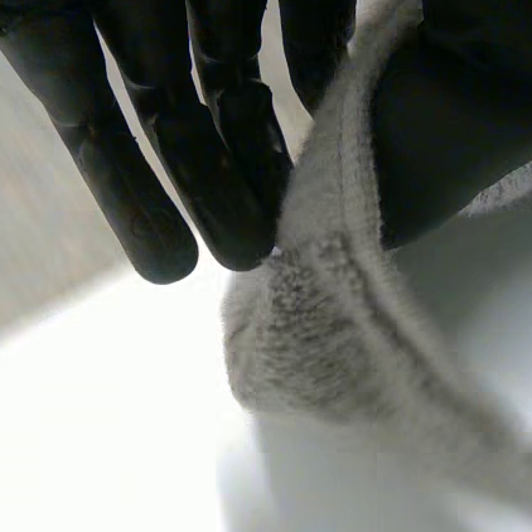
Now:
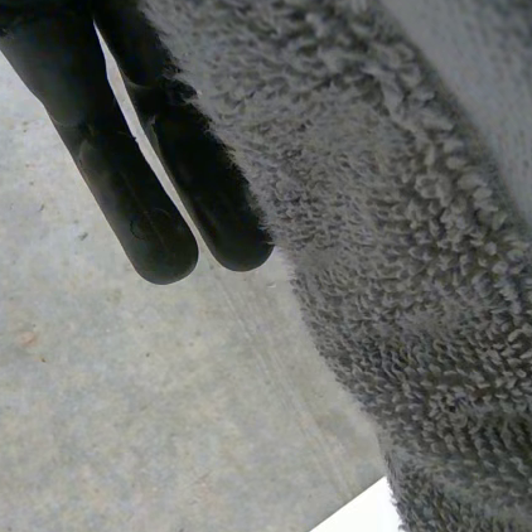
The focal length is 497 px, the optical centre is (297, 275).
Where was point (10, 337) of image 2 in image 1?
out of view
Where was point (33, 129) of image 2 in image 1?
out of view
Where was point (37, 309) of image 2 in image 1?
out of view
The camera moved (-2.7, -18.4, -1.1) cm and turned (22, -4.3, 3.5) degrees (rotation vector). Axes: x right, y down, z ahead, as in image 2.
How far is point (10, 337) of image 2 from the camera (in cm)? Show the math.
In image 1: out of view, so can't triangulate
Estimated depth ≈ 59.2 cm
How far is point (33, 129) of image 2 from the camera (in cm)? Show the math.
In image 1: out of view, so can't triangulate
Estimated depth ≈ 61.6 cm
